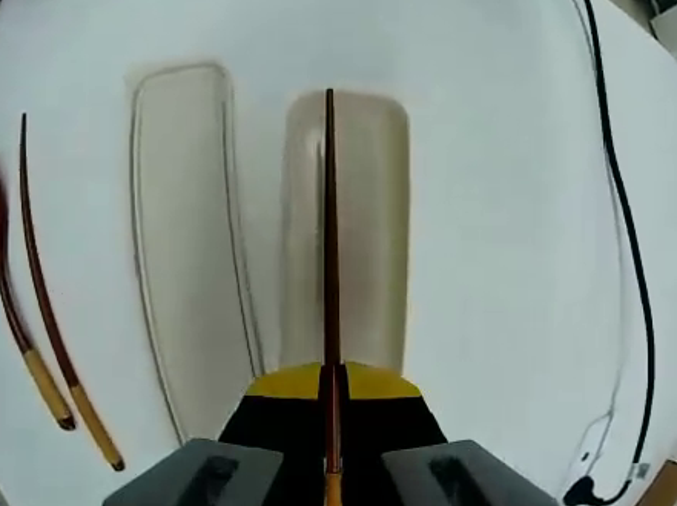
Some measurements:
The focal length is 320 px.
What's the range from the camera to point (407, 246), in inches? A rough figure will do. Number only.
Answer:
6
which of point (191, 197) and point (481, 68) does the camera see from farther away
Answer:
point (481, 68)
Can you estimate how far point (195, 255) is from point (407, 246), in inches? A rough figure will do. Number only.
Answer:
4
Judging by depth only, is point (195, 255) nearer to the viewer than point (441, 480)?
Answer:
no
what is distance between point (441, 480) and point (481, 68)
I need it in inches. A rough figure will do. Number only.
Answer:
8
